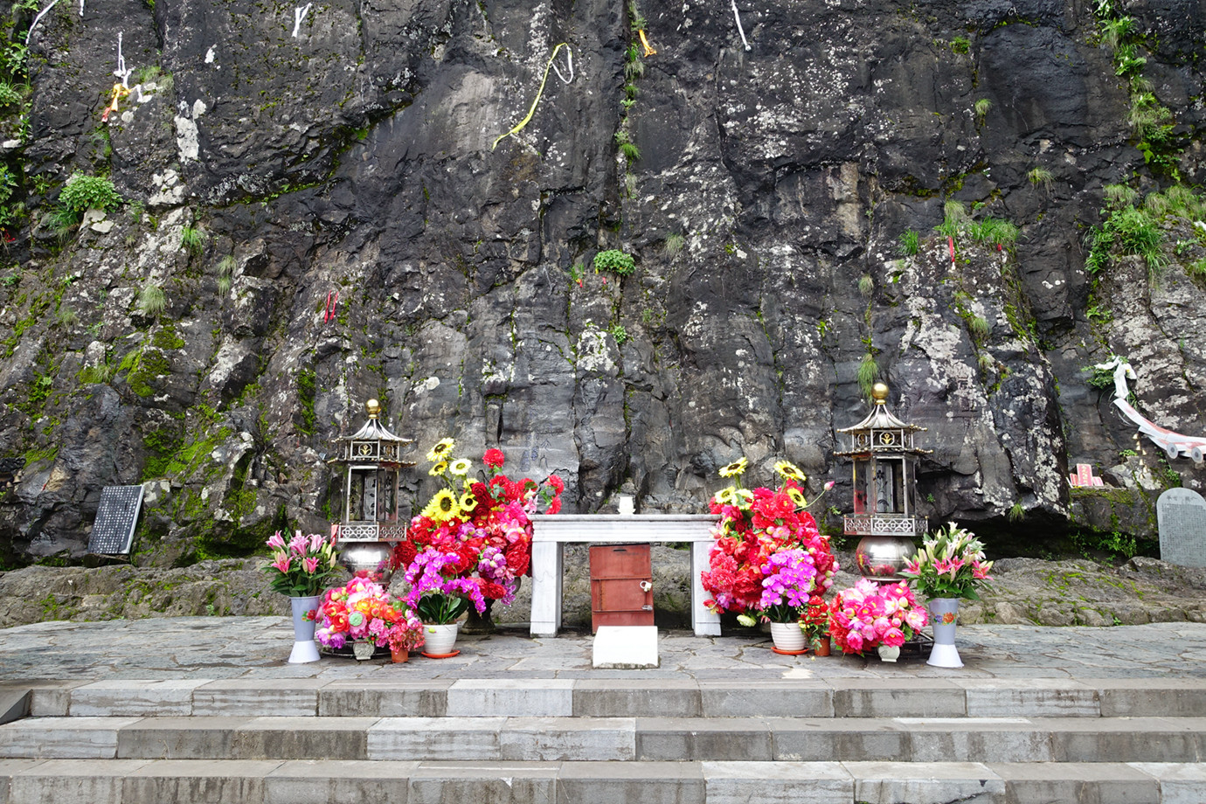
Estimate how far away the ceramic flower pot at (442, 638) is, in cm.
626.6
